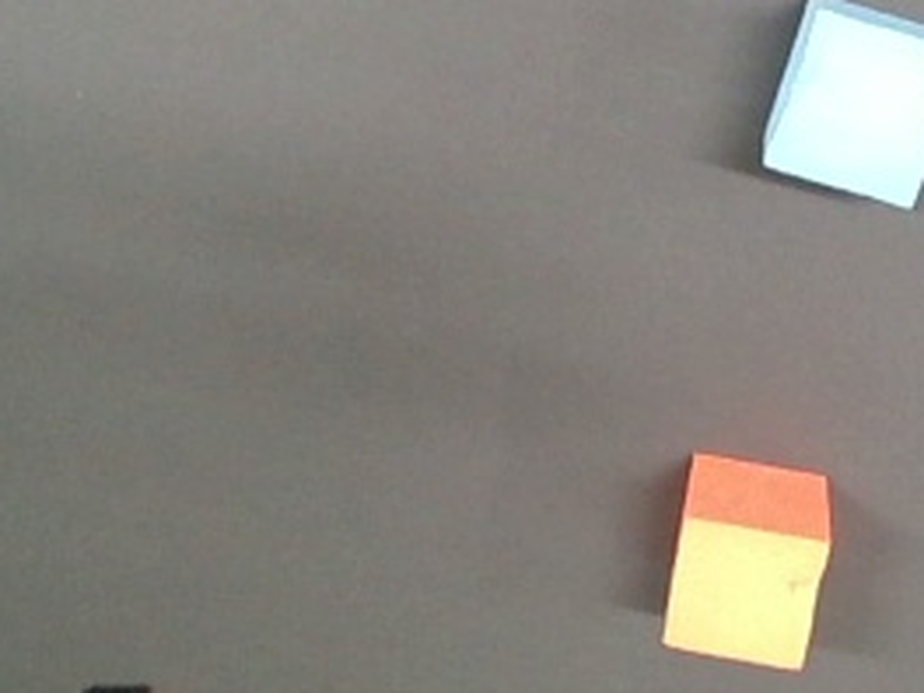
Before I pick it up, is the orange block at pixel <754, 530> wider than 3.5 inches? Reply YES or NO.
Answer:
NO
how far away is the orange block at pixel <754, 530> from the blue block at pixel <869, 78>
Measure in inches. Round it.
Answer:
7 inches
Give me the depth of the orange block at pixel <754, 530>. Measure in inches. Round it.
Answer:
22 inches
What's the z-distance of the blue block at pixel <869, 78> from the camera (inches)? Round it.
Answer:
20 inches
